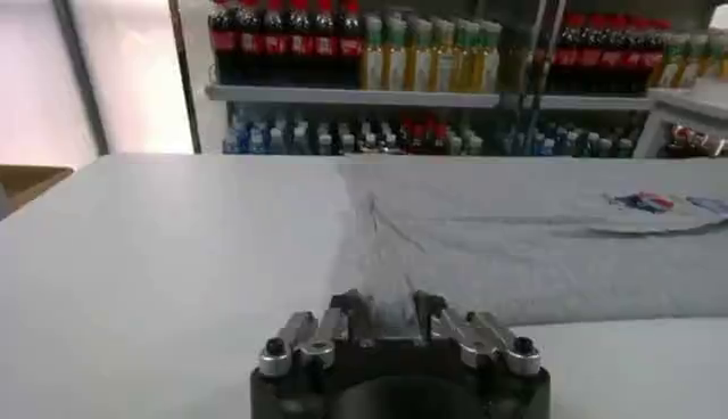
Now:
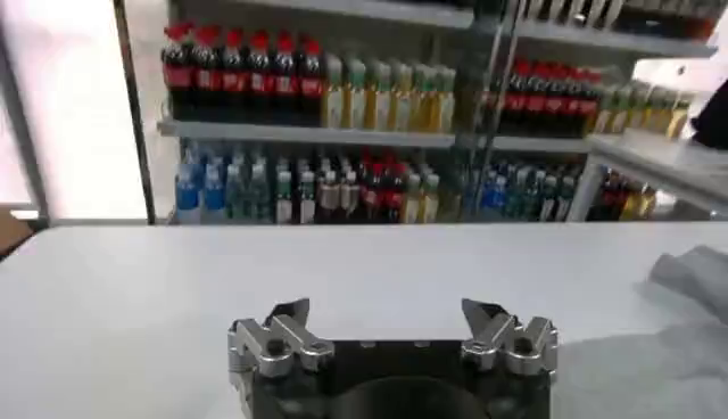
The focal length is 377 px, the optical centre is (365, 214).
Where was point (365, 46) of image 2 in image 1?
[410, 9]
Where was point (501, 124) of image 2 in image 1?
[549, 83]
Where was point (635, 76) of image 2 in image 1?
[712, 24]
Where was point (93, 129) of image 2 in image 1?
[150, 102]
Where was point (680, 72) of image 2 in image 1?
out of view
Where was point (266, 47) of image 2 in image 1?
[306, 8]
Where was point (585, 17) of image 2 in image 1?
out of view
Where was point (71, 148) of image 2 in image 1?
[131, 121]
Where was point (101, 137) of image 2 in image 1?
[157, 109]
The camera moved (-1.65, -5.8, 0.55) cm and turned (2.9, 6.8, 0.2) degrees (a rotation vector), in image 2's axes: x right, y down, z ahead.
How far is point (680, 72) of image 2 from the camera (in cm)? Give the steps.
Same point in image 1: out of view, so can't triangulate
Estimated depth: about 147.4 cm
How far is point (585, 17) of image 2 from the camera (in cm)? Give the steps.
Same point in image 1: out of view, so can't triangulate
Estimated depth: about 122.1 cm
